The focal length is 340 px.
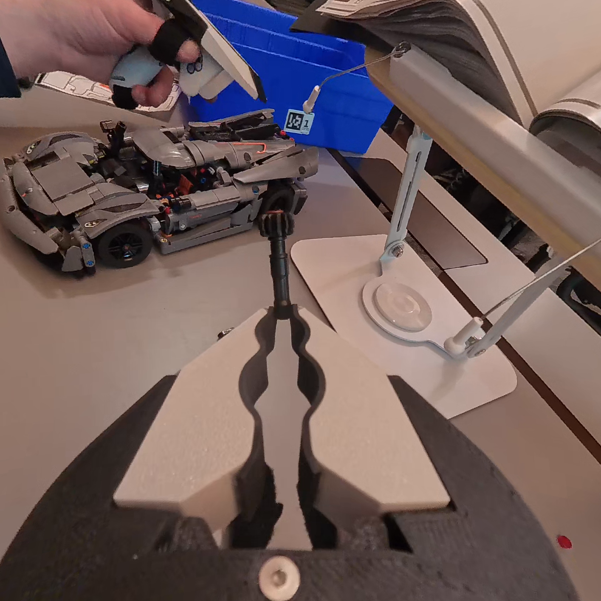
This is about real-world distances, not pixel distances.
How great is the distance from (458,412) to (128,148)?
36.0 centimetres

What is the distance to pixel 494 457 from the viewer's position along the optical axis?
26.9 centimetres

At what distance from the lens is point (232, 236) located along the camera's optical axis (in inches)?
14.15

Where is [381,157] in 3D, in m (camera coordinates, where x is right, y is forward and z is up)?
(0.134, 0.622, 0.233)

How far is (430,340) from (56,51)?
438 millimetres

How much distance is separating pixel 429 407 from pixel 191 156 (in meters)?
0.29

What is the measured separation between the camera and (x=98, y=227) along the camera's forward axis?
0.809 ft

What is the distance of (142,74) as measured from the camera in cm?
37.4

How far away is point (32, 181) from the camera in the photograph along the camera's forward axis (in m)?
0.26

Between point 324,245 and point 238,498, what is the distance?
343 millimetres

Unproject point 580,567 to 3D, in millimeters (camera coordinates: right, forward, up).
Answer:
(195, 227, -188)

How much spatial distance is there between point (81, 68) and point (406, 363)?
421mm

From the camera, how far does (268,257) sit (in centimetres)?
35.5

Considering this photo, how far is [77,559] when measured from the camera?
0.158 feet

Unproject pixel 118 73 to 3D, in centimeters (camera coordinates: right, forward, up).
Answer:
(-18.6, 37.2, 22.6)

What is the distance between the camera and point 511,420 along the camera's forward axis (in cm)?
30.2

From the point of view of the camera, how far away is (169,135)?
32.0 centimetres

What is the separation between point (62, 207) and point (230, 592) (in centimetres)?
28.4
